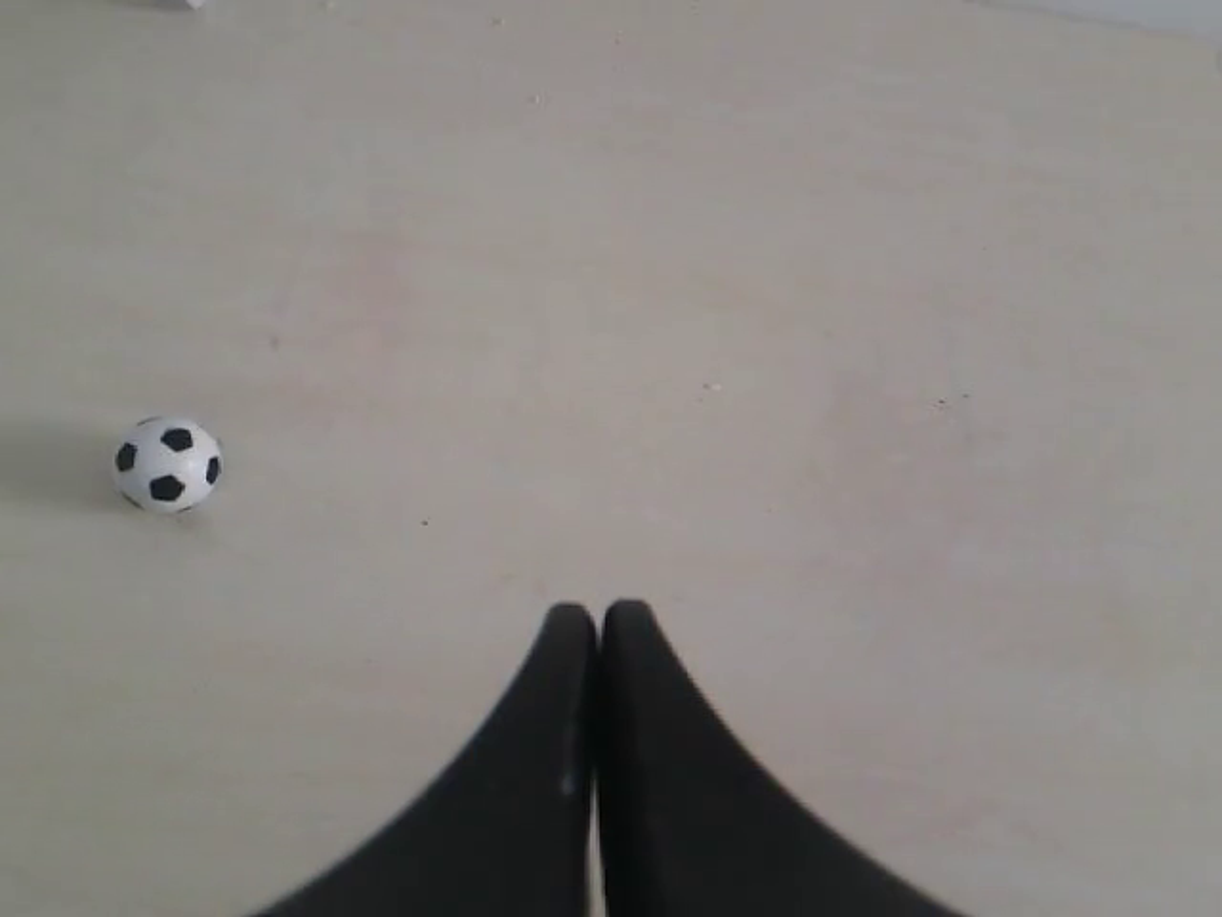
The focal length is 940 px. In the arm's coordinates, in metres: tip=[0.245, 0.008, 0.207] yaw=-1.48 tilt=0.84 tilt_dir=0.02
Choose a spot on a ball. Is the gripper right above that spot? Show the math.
Ball: pixel (168, 467)
Spot straight below the gripper: (540, 824)
Gap right in the picture ≈ -0.135 m
Gap up in the picture ≈ 0.111 m
Picture right, in the arm's axes = (cos(yaw), sin(yaw)) = (cos(-1.48), sin(-1.48)) = (0.091, -0.996)
Picture up, in the arm's axes = (-sin(yaw), cos(yaw)) = (0.996, 0.091)
Move = gap right * picture right + gap up * picture up = -0.135 * (0.091, -0.996) + 0.111 * (0.996, 0.091) = (0.098, 0.145) m
Target = tip + move = (0.245, 0.008) + (0.098, 0.145) = (0.343, 0.153) m
Length of the move = sqrt(0.098^2 + 0.145^2) = 0.175 m
Lined up (within 0.02 m)? 0.175 >= 0.02, so no
